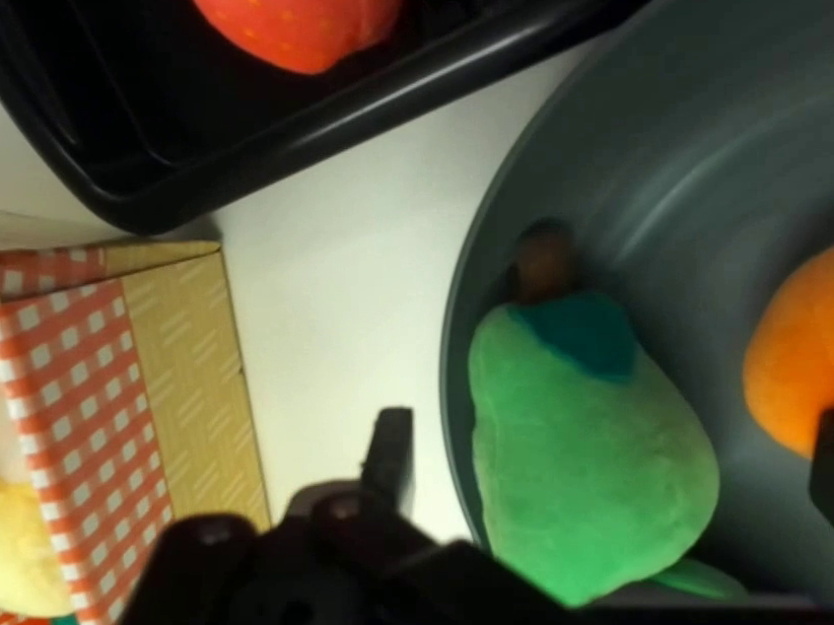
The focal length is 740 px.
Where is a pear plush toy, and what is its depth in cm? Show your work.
Location: (592, 458)
Endpoints: (480, 322), (655, 575)
Size in pixels = √((655 - 480)² + (575 - 322)²) = 308 px
Actual size ≈ 7.0 cm
Depth = focal length · actual size / size in pixels = 740 · 7.0 / 308 = 16.8 cm
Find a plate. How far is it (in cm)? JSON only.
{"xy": [778, 143], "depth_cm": 16.1}
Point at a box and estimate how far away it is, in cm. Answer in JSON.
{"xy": [196, 376], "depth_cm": 26.3}
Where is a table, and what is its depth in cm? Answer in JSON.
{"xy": [334, 317], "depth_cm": 26.2}
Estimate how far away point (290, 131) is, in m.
0.199
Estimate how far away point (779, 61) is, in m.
0.147
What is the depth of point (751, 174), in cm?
16.8
